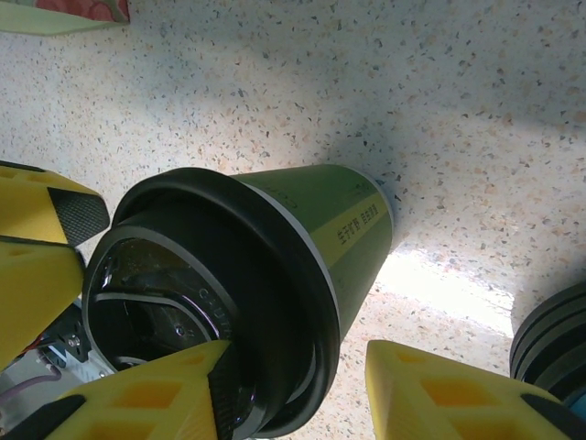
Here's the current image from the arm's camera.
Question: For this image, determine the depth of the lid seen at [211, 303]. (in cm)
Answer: 8.9 cm

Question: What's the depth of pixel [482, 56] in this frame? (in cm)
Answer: 14.6 cm

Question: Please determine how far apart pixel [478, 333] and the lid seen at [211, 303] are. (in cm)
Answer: 14.8 cm

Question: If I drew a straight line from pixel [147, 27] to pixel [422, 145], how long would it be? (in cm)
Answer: 19.4 cm

